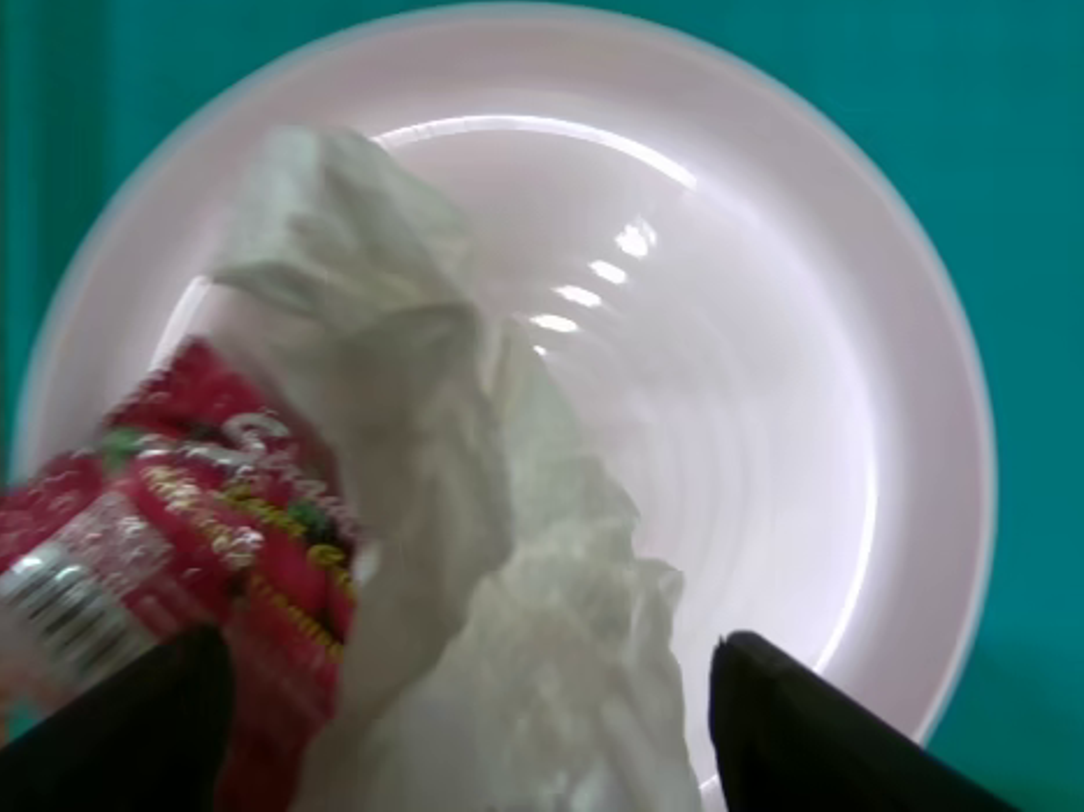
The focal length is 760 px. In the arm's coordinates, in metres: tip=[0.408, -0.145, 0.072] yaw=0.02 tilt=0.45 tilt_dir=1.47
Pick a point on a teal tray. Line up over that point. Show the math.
Teal tray: at (1017, 89)
Going straight down, the gripper lands at: (453, 543)
Error right in the picture ≈ 0.128 m
Error up in the picture ≈ 0.104 m
Picture right, in the arm's axes = (cos(yaw), sin(yaw)) = (cos(0.02), sin(0.02)) = (1.000, 0.020)
Picture up, in the arm's axes = (-sin(yaw), cos(yaw)) = (-0.020, 1.000)
Move = error right * picture right + error up * picture up = 0.128 * (1.000, 0.020) + 0.104 * (-0.020, 1.000) = (0.126, 0.107) m
New position = tip + move = (0.408, -0.145) + (0.126, 0.107) = (0.534, -0.038) m
Length of the move = sqrt(0.126^2 + 0.107^2) = 0.165 m
Lined up to begin with (within 0.02 m)? 0.165 >= 0.02, so no
